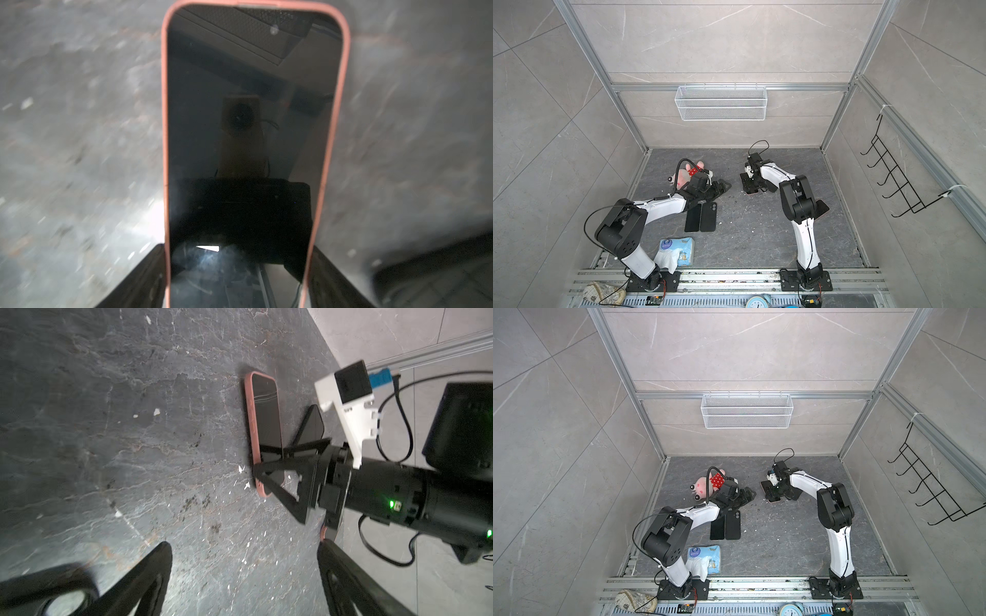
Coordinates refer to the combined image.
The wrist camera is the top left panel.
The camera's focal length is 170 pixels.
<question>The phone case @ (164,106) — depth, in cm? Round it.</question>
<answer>9 cm.</answer>
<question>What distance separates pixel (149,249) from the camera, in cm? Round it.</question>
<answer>11 cm.</answer>
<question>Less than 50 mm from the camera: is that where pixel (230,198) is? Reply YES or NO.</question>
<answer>NO.</answer>
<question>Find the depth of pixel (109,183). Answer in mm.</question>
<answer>106 mm.</answer>
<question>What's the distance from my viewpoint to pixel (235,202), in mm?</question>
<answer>93 mm.</answer>
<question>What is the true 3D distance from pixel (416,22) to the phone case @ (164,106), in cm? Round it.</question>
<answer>12 cm.</answer>
